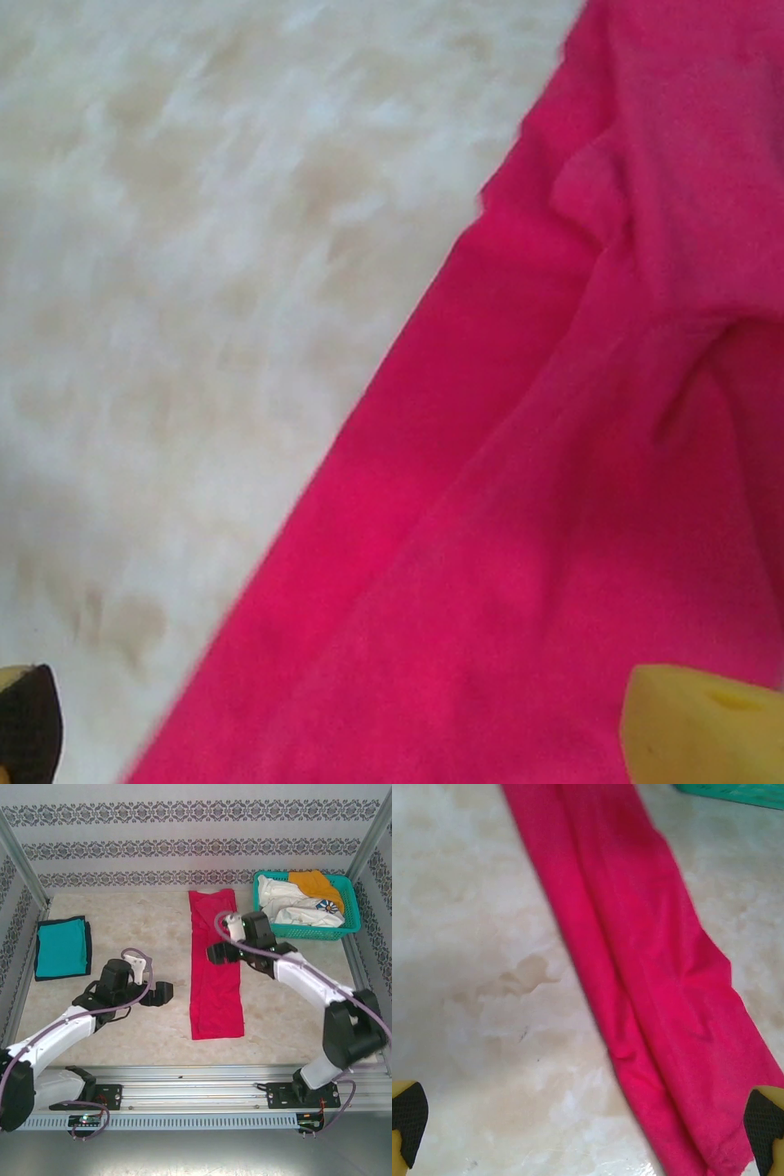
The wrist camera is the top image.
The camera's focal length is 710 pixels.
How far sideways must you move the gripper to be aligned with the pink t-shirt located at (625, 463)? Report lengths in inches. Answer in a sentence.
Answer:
I need to move sideways to line up with the pink t-shirt located at (625, 463), and the move is 3.8 inches right.
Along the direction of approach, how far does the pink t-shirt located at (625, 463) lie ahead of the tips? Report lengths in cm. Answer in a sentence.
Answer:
The remaining forward travel before the fingers are even with the pink t-shirt located at (625, 463) is 13.7 centimeters.
